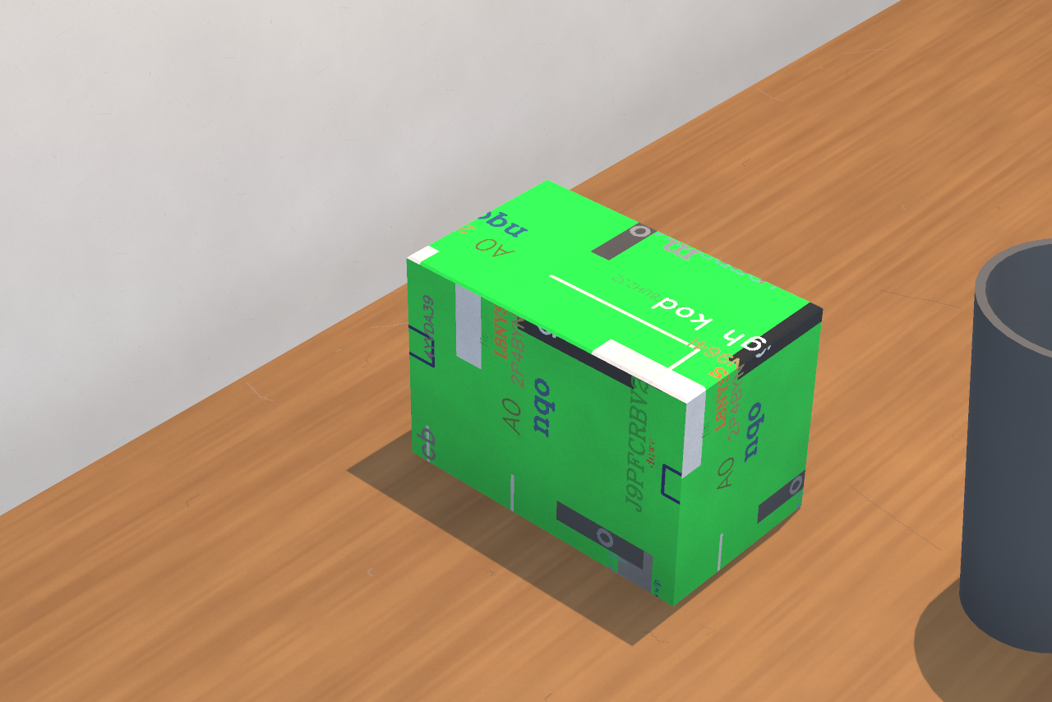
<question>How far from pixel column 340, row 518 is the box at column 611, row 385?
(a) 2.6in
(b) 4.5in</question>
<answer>b</answer>
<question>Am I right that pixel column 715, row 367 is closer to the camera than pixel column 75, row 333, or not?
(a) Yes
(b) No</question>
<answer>a</answer>
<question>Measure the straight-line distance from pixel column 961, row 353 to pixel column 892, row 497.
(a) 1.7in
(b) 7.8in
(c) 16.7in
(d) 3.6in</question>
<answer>d</answer>
